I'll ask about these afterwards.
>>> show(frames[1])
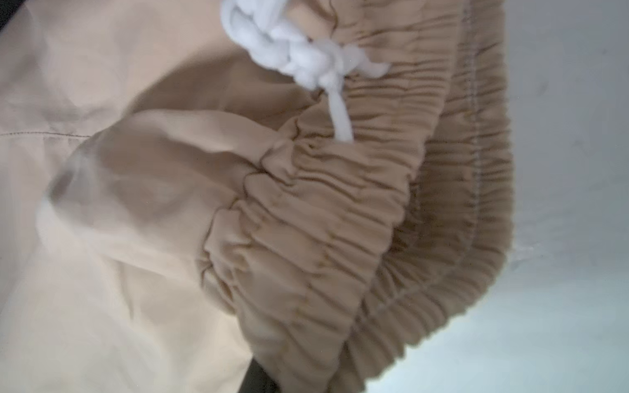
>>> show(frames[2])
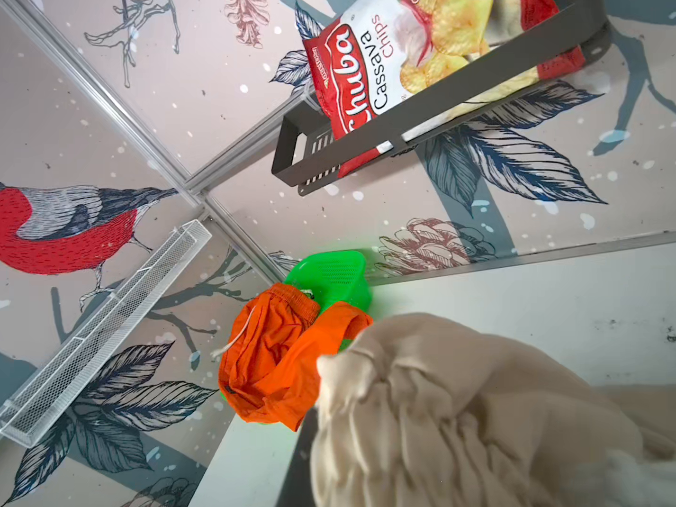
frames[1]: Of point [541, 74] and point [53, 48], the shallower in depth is point [541, 74].
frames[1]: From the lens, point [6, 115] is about 6 inches away.
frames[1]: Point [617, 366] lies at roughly 4 inches from the camera.
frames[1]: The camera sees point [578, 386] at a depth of 4 inches.
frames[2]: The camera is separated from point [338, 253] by 30 inches.
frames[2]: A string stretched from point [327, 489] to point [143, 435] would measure 31 inches.
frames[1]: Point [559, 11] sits 3 inches from the camera.
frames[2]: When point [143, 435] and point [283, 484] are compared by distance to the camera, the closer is point [283, 484].
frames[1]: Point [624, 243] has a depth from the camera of 4 inches.
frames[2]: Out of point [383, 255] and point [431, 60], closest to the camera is point [431, 60].
